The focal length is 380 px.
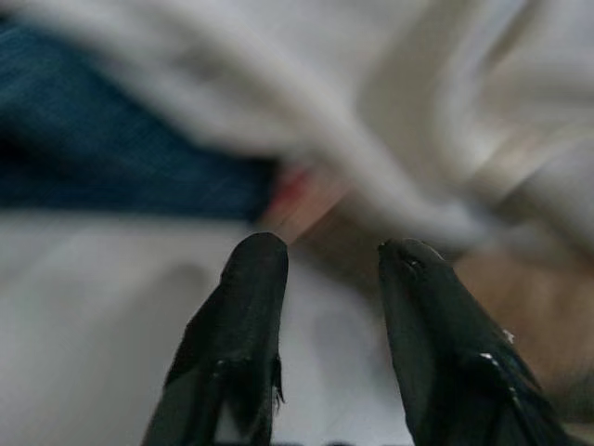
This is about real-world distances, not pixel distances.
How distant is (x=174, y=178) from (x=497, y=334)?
0.119 m

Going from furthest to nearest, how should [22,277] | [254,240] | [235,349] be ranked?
[22,277] → [254,240] → [235,349]

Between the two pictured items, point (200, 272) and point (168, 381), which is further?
point (200, 272)

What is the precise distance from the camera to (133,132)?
0.431 feet

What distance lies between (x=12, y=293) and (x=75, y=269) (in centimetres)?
1.9

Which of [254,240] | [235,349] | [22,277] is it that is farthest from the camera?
[22,277]

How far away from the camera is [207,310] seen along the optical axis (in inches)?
2.61

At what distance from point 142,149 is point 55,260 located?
5.0 centimetres

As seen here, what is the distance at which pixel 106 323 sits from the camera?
0.407ft

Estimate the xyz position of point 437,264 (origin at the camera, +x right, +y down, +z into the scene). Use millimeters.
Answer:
(28, 8, 76)

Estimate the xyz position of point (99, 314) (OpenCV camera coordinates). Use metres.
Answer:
(-0.067, 0.030, 0.125)

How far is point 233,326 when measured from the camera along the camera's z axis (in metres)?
0.062

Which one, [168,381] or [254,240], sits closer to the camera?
[168,381]

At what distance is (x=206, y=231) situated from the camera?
14.9 centimetres

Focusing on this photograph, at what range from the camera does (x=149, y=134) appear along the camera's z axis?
13.4cm

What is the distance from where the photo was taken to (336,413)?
0.125 m

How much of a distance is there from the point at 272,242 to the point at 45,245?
0.310 ft

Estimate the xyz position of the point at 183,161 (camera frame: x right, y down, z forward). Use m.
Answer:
(-0.044, -0.024, 0.142)

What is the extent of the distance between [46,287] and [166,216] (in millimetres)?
46

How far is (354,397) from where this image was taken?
0.128 m

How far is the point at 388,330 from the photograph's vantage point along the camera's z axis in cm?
9.0
